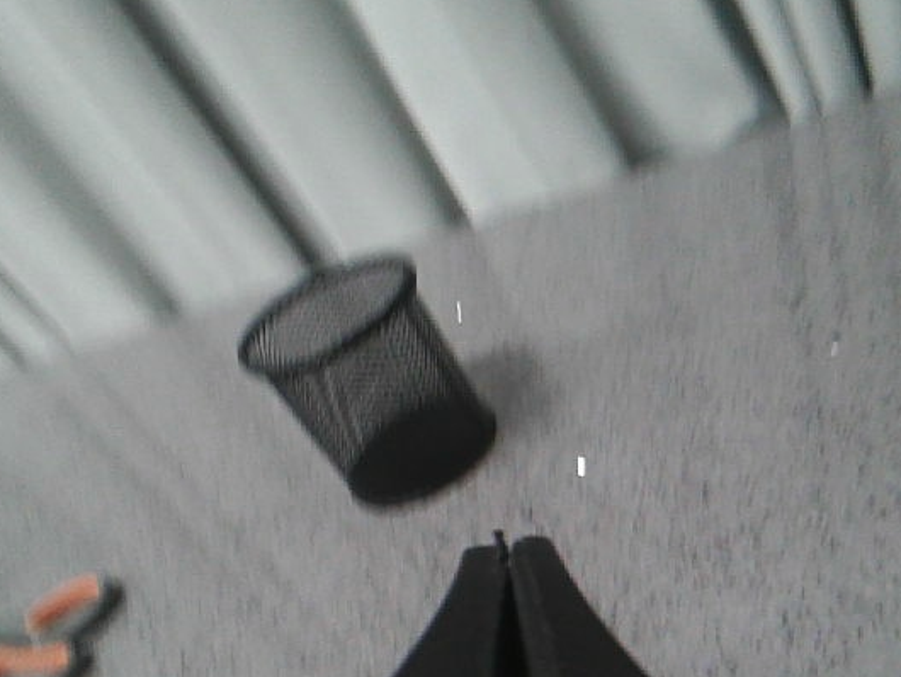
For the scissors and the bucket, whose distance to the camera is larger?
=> scissors
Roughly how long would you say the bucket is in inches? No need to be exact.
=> 5
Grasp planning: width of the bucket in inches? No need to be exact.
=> 3
